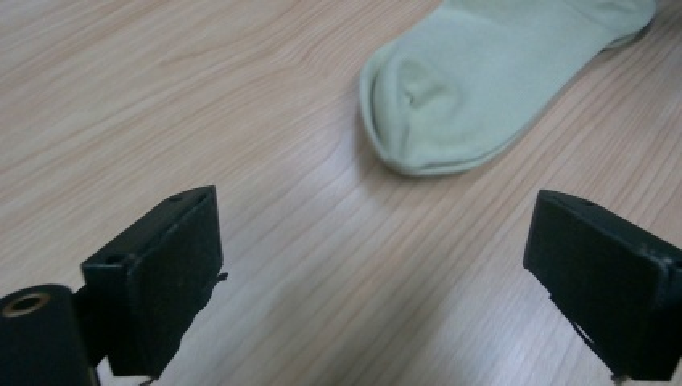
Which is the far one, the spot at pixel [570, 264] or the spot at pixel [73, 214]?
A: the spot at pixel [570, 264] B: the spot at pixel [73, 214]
B
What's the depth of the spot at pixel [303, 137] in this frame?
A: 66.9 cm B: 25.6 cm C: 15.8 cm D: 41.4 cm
C
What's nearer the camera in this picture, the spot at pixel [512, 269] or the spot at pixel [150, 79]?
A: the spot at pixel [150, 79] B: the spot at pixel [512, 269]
B
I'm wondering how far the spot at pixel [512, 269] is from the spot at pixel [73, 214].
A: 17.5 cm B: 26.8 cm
A
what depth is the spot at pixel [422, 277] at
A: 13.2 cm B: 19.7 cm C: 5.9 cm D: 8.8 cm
A
